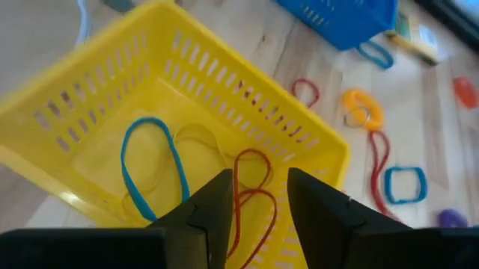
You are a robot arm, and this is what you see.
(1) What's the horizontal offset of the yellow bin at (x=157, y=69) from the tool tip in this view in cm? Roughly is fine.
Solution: Left 7 cm
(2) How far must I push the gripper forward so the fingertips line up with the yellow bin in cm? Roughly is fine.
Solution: 8 cm
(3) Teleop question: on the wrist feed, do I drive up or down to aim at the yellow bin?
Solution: Up
